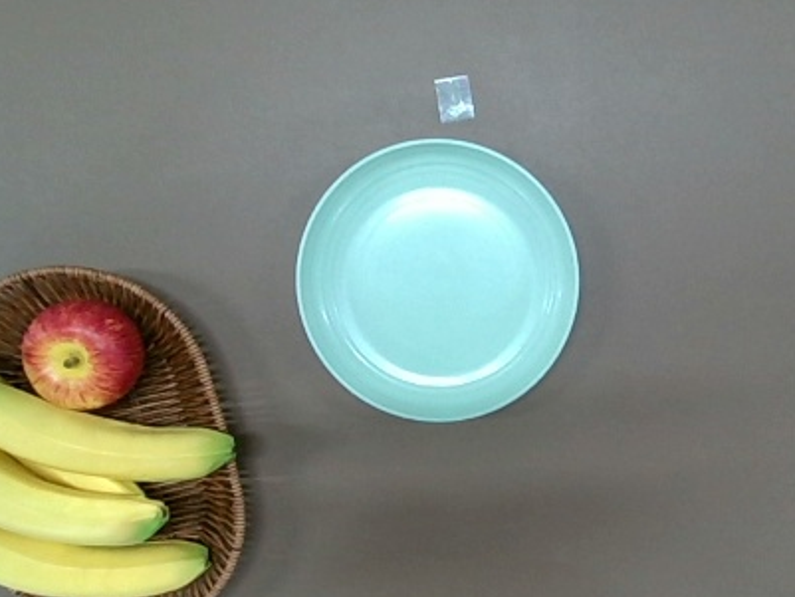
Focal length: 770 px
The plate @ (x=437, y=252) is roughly 196mm across.
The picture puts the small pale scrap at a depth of 538mm.
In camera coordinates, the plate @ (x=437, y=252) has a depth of 553mm.
